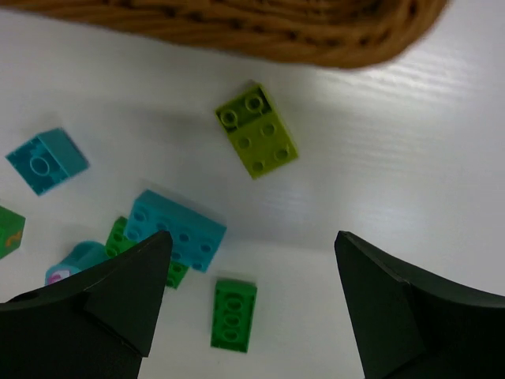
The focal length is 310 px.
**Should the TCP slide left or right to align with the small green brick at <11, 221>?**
left

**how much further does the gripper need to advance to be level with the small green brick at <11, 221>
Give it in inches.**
2.2

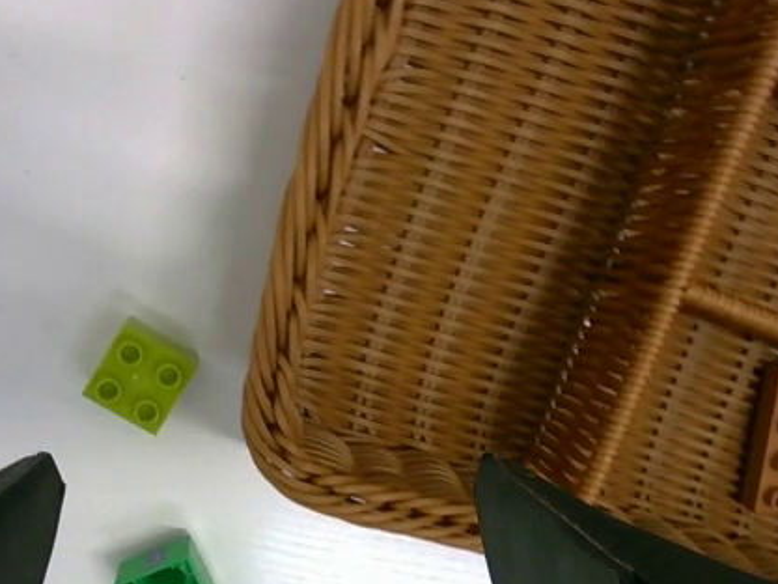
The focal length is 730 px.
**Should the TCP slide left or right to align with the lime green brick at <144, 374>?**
left

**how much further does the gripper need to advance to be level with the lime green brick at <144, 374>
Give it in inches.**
3.7

